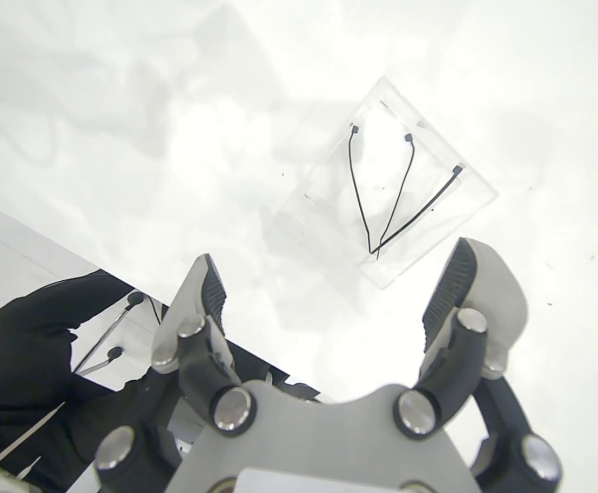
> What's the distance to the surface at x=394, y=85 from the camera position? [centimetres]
I'd say 14.6 cm.
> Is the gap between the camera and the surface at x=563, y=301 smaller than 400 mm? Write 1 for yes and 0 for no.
1
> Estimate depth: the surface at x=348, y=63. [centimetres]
It's roughly 14.8 cm from the lens.
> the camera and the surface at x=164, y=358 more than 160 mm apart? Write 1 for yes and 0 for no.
0
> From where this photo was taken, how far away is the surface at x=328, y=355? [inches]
That's 10.1 in.
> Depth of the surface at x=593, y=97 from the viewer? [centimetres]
Looks like 12.1 cm.
